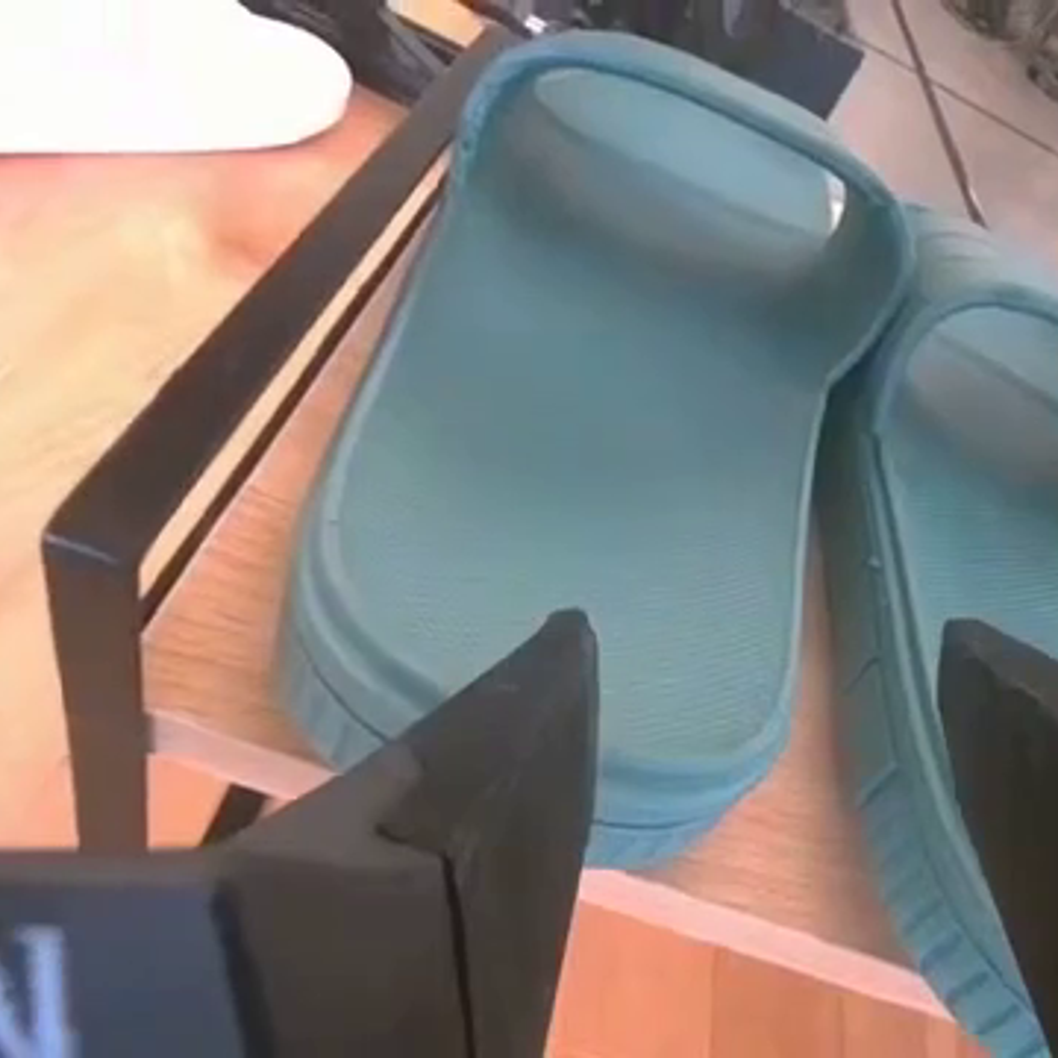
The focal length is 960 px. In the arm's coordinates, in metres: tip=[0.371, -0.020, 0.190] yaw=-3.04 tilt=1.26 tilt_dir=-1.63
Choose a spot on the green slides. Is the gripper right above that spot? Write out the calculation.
Green slides: pixel (618, 442)
Going straight down, the gripper lands at: (640, 826)
Error right in the picture ≈ -0.008 m
Error up in the picture ≈ 0.079 m
Picture right, in the arm's axes = (cos(yaw), sin(yaw)) = (cos(-3.04), sin(-3.04)) = (-0.995, -0.101)
Picture up, in the arm's axes = (-sin(yaw), cos(yaw)) = (0.101, -0.995)
Move = error right * picture right + error up * picture up = -0.008 * (-0.995, -0.101) + 0.079 * (0.101, -0.995) = (0.016, -0.078) m
New position = tip + move = (0.371, -0.020) + (0.016, -0.078) = (0.387, -0.098) m
Length of the move = sqrt(0.016^2 + (-0.078)^2) = 0.080 m
Lined up (within 0.02 m)? 0.080 >= 0.02, so no
